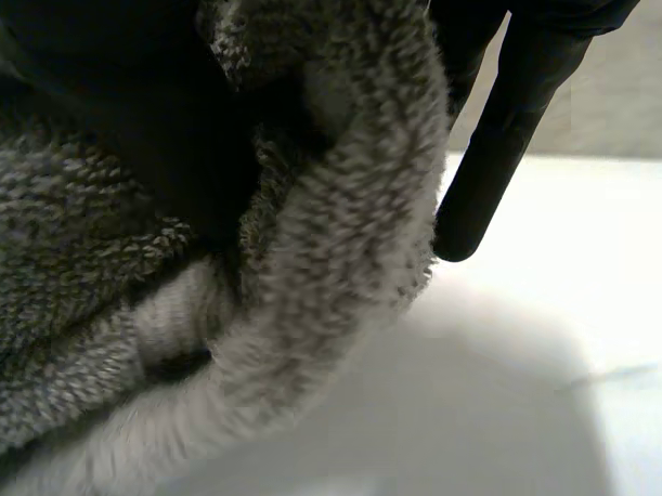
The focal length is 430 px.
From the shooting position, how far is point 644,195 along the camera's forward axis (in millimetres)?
367

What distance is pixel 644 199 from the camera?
0.35m

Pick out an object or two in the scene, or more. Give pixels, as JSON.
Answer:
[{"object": "grey fleecy cloth", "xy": [339, 242]}]

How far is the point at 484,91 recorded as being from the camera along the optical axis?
59.3 centimetres

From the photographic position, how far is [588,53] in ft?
1.75

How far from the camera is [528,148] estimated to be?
60.1cm

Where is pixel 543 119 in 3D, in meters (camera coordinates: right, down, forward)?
(0.289, -0.175, 0.582)

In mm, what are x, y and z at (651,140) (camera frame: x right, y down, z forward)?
(405, -136, 540)

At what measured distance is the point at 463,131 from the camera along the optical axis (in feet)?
2.07

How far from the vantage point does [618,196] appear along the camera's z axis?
14.47 inches

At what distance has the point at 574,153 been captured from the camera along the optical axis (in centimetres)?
58.0
